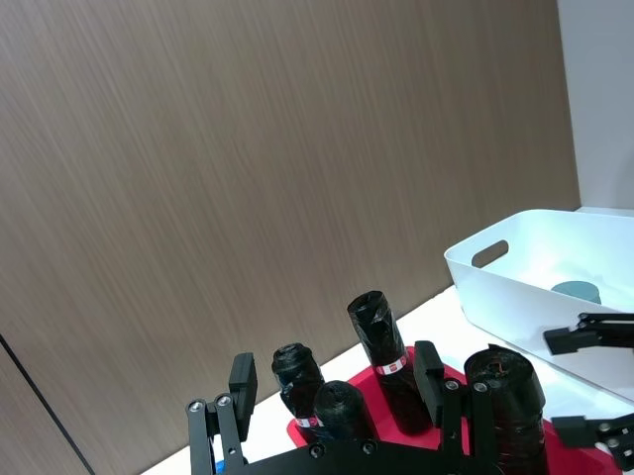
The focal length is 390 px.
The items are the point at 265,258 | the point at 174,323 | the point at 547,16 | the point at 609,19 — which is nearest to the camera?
the point at 174,323

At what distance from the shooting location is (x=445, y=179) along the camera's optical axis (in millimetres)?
672

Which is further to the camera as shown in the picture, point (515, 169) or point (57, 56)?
point (515, 169)

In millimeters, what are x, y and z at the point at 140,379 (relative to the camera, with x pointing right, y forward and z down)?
(-229, 495, 188)

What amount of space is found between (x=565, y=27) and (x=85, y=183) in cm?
85.6

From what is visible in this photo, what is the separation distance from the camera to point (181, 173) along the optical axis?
1.604 feet

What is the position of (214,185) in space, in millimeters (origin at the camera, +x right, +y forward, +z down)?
(-136, 508, -61)

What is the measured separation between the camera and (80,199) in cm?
44.5

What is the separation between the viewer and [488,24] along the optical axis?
0.670 metres

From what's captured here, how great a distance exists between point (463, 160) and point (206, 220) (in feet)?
1.475

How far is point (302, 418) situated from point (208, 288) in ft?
0.738

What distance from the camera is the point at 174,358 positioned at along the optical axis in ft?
1.677

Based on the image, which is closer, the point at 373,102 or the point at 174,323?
the point at 174,323

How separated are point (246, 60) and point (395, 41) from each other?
24.1cm

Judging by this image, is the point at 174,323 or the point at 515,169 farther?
the point at 515,169

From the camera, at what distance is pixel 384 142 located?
0.612 m

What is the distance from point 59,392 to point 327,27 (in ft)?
1.908

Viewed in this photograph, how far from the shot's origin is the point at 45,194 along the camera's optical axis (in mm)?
429

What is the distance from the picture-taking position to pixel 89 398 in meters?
0.472

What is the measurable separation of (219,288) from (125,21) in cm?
34.0

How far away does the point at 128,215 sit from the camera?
18.42 inches

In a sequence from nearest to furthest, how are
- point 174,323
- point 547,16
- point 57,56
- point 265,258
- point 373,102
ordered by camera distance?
point 57,56 < point 174,323 < point 265,258 < point 373,102 < point 547,16

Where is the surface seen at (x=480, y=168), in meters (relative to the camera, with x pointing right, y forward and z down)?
(0.293, 0.704, -0.115)
